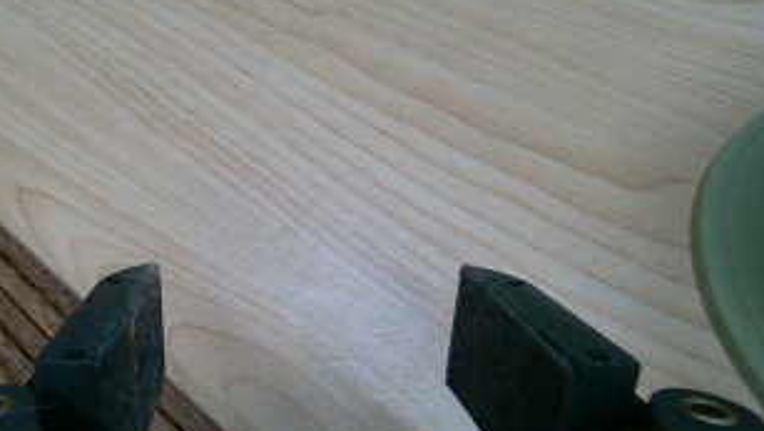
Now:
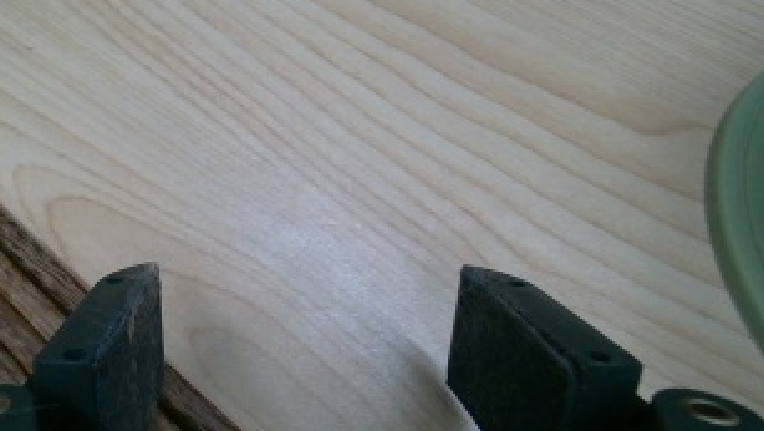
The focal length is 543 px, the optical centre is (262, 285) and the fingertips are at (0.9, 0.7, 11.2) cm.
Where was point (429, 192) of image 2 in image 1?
[434, 251]
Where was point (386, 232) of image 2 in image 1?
[397, 289]
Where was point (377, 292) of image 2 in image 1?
[389, 343]
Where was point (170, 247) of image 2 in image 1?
[205, 307]
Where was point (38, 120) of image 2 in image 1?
[89, 199]
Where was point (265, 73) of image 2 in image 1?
[285, 149]
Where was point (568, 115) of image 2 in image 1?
[560, 175]
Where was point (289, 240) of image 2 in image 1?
[310, 298]
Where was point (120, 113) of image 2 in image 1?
[160, 190]
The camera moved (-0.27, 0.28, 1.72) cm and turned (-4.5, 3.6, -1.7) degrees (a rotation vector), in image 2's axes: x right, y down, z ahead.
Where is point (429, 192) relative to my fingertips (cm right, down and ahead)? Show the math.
Match in image 1: (434, 251)
Lens distortion: small
Corrected for the turn = (434, 251) rotated by (4.5, -3.6, 1.7) degrees = (400, 213)
Shift in x = 400 - 429 = -29 px
Pixels from centre = 400 - 262 = 138 px
Depth = (focal length * move right - pixels from centre * move ahead) / shift = (543 * (-0.27) - 138 * 1.72) / (-29) = (-146.61 - 237.36) / (-29) = -383.97 / (-29) = 13.2 cm
Right of the camera = (x - centre x) * depth / focal length = (429 - 262) * 13.2 / 543 = 4.1 cm
Down from the camera = (y - centre y) * depth / focal length = (192 - 285) * 13.2 / 543 = -2.3 cm
Offset = (right, down, depth) - fingertips = (4.1, -2.3, 13.2) - (0.9, 0.7, 11.2) = (3.2, -3.0, 2.0) cm
Would closing now pinch that exact spot? no
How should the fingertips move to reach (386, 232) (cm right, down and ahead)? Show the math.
Match in image 1: (397, 289)
Lens distortion: small
Corrected for the turn = (397, 289) rotated by (4.5, -3.6, 1.7) degrees = (362, 250)
Shift in x = 362 - 386 = -24 px
Pixels from centre = 362 - 262 = 100 px
Depth = (focal length * move right - pixels from centre * move ahead) / shift = (543 * (-0.27) - 100 * 1.72) / (-24) = (-146.61 - 172) / (-24) = -318.61 / (-24) = 13.3 cm
Right of the camera = (x - centre x) * depth / focal length = (386 - 262) * 13.3 / 543 = 3.0 cm
Down from the camera = (y - centre y) * depth / focal length = (232 - 285) * 13.3 / 543 = -1.3 cm
Offset = (right, down, depth) - fingertips = (3.0, -1.3, 13.3) - (0.9, 0.7, 11.2) = (2.1, -2.0, 2.1) cm
Would closing now pinch that exact spot? no
